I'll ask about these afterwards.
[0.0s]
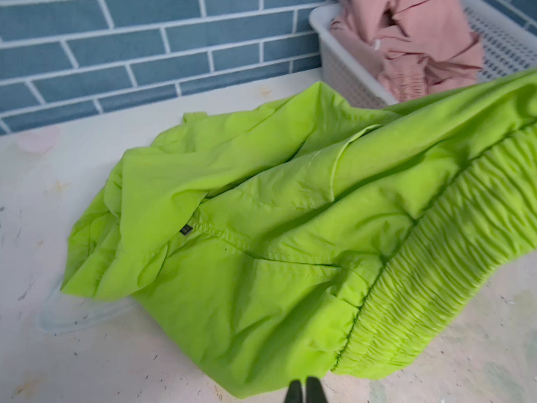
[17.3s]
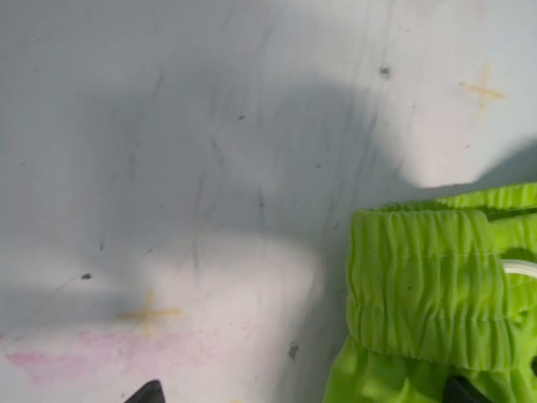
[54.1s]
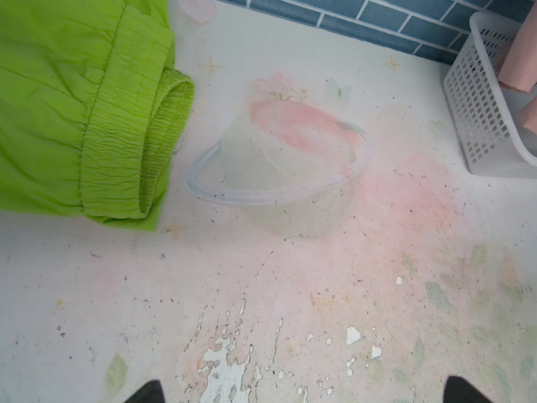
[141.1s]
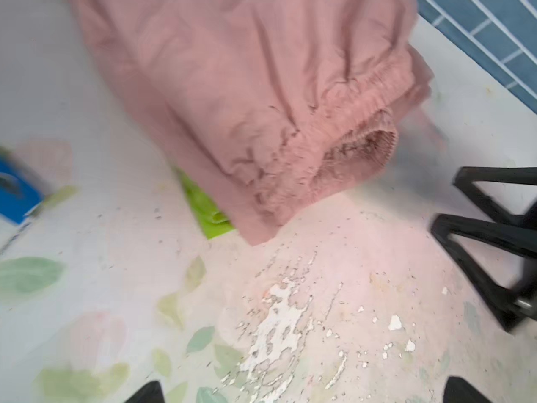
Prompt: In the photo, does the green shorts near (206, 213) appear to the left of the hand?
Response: yes

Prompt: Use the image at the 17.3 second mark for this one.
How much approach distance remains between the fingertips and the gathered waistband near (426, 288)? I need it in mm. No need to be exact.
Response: Looks like 21 mm.

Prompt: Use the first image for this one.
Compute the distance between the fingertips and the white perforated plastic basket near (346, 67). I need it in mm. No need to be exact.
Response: About 421 mm.

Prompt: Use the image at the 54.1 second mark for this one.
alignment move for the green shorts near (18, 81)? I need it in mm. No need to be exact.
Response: 236 mm to the left and 83 mm up, then it's aligned.

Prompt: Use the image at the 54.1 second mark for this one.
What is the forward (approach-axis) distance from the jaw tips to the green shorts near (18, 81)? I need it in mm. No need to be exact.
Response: The green shorts near (18, 81) are 208 mm ahead.

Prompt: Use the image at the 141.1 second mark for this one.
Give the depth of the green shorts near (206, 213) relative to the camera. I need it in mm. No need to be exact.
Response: 263 mm, roughly.

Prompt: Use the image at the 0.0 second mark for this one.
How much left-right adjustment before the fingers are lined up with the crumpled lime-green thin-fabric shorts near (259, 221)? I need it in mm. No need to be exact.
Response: Best guess: 32 mm to the left.

